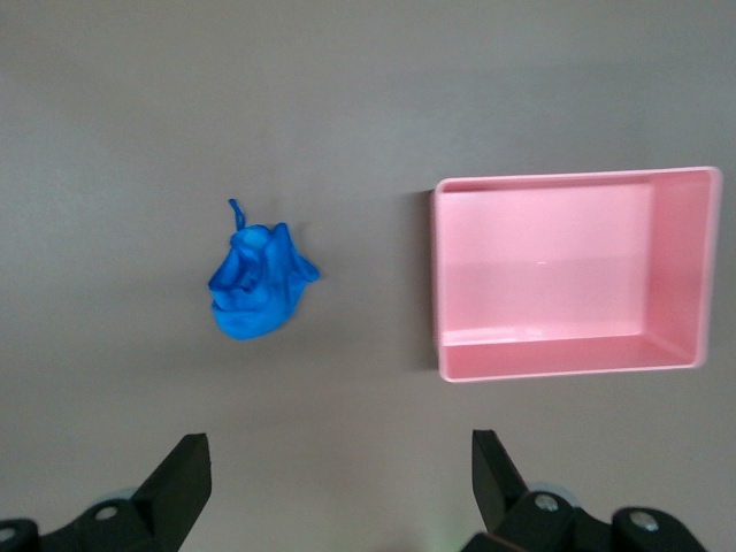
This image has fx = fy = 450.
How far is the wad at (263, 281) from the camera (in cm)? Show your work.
True size ≈ 16.4 cm
Opposite edges: (249, 339), (278, 223)
Size in the image = √((278 - 249)² + (339 - 223)²) = 120 px
Depth = focal length × true size / size in the image = 450 × 16.4 / 120 = 61.5 cm
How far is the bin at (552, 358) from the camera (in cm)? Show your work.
True size ≈ 32.9 cm
Opposite edges: (433, 281), (711, 269)
Size in the image = √((711 - 433)² + (281 - 269)²) = 278 px
Depth = focal length × true size / size in the image = 450 × 32.9 / 278 = 53.3 cm
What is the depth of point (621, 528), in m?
0.10
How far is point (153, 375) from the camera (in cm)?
63.2
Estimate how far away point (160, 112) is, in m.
0.57
